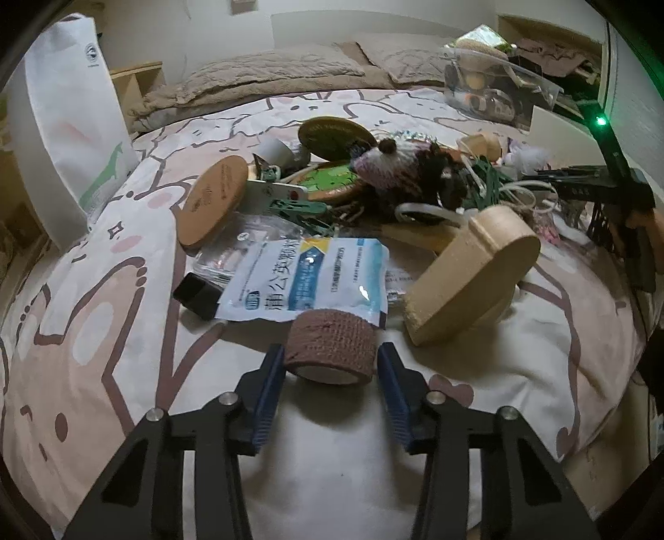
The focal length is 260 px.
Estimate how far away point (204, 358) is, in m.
0.138
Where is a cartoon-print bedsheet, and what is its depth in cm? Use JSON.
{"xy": [342, 469], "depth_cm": 9.9}
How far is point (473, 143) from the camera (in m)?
0.267
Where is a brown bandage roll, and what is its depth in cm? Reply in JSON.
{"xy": [330, 345], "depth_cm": 10.4}
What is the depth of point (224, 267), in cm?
18.1
